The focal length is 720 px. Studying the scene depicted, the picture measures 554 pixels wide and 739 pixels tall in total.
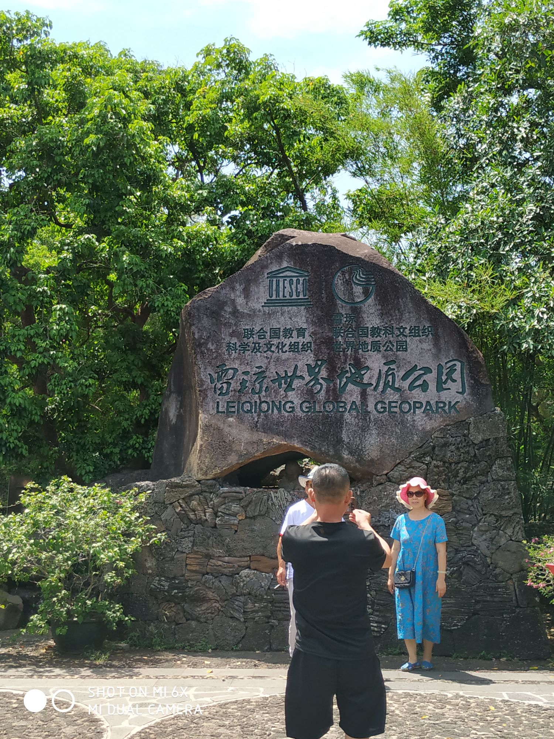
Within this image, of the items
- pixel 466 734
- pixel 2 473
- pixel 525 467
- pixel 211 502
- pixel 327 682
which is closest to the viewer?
pixel 327 682

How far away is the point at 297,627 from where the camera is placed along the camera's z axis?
284 centimetres

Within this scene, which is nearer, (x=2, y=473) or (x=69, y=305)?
(x=69, y=305)

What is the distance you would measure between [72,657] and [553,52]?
7.68 m

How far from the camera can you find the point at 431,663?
5250mm

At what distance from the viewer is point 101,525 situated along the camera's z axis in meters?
5.84

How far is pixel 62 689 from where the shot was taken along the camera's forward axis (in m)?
4.68

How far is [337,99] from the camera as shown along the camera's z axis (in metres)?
12.6

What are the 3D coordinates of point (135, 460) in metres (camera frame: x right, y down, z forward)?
(-1.79, 1.15, 9.08)

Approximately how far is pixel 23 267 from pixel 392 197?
552 centimetres

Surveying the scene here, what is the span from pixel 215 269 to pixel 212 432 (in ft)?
14.1

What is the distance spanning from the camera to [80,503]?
5.94 metres

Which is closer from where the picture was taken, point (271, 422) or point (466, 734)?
point (466, 734)

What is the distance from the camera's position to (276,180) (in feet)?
37.4

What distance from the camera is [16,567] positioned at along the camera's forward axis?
563 cm

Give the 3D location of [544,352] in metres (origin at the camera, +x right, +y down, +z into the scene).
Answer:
(2.62, -0.17, 7.04)

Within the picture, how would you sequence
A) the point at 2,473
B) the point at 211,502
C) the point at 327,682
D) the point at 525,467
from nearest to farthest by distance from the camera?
the point at 327,682
the point at 211,502
the point at 525,467
the point at 2,473

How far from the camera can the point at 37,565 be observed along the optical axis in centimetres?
574

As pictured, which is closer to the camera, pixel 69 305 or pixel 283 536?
pixel 283 536

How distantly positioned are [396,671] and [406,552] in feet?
2.79

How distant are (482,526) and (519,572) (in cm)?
46

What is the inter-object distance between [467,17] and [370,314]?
7.71 m

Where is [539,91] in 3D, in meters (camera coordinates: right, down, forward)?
(3.03, -3.21, 8.28)
